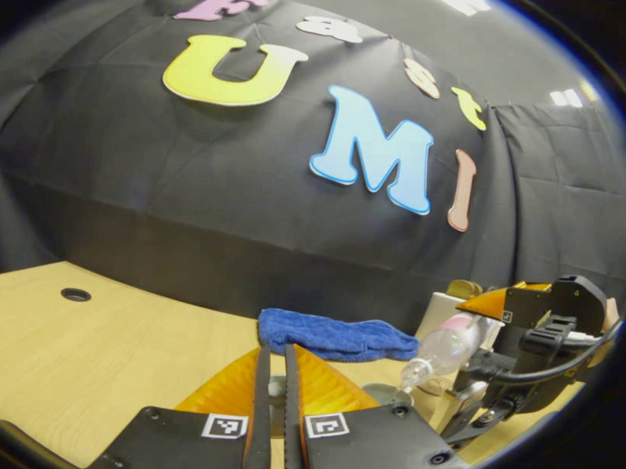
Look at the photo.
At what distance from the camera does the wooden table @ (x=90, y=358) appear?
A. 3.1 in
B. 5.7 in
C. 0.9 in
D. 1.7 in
B
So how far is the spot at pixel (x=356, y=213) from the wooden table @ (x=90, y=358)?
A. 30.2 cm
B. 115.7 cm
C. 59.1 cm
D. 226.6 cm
C
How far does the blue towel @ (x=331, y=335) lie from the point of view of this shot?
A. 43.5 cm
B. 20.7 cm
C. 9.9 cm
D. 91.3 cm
A
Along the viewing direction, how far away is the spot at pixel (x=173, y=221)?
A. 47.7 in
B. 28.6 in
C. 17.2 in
C
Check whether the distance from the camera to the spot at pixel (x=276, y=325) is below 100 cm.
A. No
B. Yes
B
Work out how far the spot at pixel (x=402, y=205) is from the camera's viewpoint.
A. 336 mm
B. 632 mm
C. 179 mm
B
